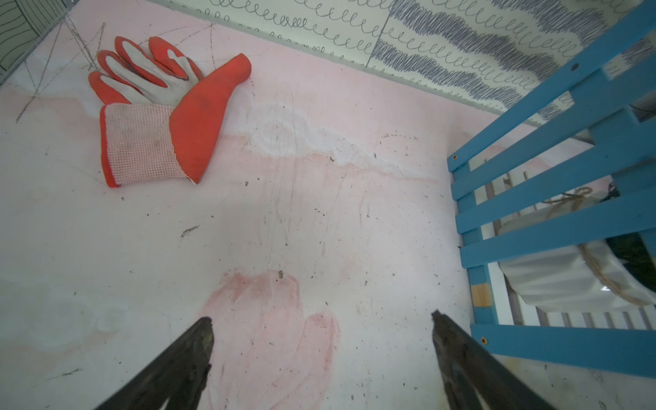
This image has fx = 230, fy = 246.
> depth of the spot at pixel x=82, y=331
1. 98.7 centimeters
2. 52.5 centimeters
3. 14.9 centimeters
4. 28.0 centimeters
3. 14.9 centimeters
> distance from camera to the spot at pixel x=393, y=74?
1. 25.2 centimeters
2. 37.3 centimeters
2. 37.3 centimeters
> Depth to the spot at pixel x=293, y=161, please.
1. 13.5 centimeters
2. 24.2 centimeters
2. 24.2 centimeters
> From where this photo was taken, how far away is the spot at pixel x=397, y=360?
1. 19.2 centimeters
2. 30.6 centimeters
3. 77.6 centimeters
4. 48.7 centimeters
1. 19.2 centimeters
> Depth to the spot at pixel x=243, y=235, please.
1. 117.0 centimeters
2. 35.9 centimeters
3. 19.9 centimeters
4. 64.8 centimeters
3. 19.9 centimeters
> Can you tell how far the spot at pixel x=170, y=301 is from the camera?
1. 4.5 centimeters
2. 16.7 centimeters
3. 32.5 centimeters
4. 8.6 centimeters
2. 16.7 centimeters
